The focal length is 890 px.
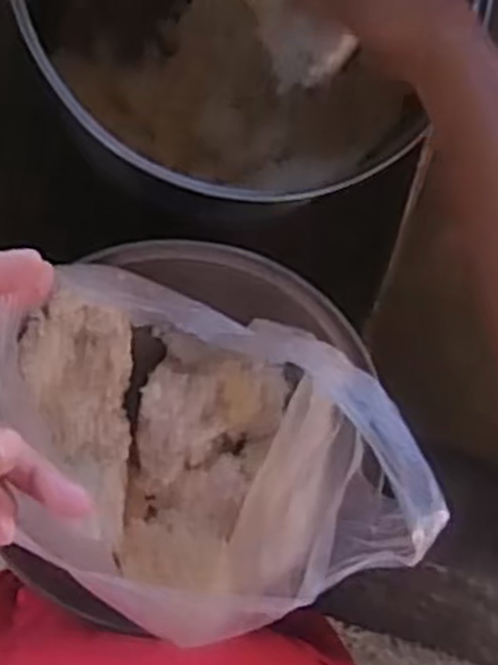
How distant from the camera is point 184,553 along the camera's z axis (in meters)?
0.510

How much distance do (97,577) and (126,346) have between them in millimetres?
142

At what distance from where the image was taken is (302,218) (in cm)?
59.1

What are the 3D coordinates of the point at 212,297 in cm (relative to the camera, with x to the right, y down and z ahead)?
(-2.2, -1.9, 52.7)

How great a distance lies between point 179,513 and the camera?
0.521m

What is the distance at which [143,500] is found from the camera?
52.5 cm

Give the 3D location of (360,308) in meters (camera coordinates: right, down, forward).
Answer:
(0.074, -0.015, 0.616)

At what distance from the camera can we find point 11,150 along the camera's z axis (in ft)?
1.955

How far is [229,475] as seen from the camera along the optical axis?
1.705 ft

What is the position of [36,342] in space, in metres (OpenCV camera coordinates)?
(-0.115, 0.006, 0.478)

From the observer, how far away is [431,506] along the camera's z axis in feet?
1.270

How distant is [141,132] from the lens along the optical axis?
1.835 feet

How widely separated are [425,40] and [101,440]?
10.28 inches

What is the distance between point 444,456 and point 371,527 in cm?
19.3

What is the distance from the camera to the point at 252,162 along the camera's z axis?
0.565 meters

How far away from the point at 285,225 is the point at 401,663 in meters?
0.953

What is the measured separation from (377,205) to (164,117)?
152 mm

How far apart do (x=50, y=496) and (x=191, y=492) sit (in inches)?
8.83
